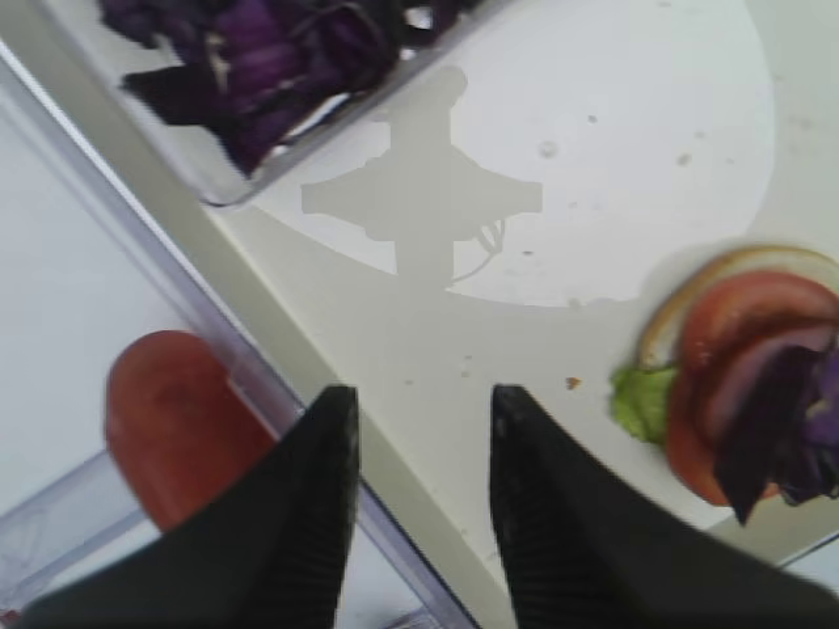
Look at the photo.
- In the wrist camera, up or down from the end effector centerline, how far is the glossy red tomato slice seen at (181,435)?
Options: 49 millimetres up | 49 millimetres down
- 49 millimetres down
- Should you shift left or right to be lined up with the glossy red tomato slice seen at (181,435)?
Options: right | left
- left
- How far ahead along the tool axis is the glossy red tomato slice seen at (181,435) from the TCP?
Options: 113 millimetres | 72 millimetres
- 72 millimetres
